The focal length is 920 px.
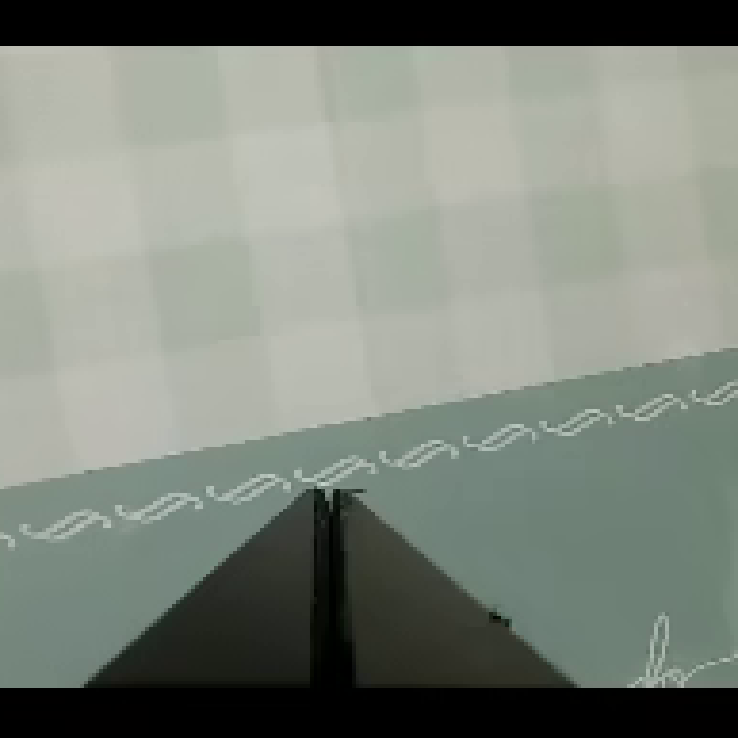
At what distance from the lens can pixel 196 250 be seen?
0.352 m

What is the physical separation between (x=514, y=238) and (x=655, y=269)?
6.5cm

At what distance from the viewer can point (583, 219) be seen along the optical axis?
38.9cm

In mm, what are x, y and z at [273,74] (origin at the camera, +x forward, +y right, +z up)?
(359, -37, 115)

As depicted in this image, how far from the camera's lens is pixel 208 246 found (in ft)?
1.159

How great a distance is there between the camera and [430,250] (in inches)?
14.71

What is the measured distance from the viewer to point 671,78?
1.305ft

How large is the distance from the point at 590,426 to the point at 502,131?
5.04 inches

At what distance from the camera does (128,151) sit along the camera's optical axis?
346mm

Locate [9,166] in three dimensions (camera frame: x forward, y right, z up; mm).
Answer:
(337, -133, 75)

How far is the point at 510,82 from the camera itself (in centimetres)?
38.1

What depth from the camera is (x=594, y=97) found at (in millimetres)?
390

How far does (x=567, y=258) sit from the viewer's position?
38.7 centimetres

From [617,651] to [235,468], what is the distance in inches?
7.13

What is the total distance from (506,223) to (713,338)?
106mm

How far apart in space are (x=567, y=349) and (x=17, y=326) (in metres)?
0.219

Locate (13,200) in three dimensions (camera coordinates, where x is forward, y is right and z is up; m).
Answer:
(0.337, -0.131, 0.062)

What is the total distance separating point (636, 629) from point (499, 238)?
0.176 metres
